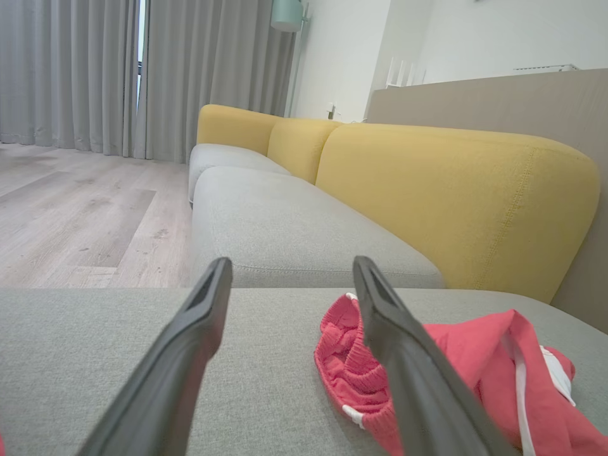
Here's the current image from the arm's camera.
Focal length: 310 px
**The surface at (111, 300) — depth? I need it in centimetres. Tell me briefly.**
I'd estimate 33 cm.

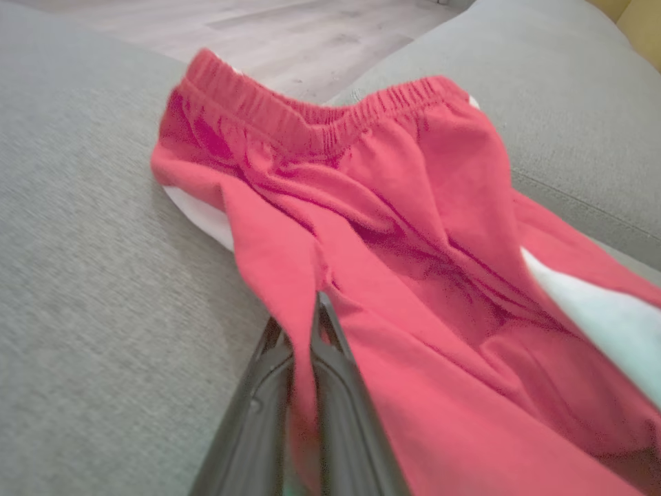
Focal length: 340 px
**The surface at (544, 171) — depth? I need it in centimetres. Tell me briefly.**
I'd estimate 37 cm.

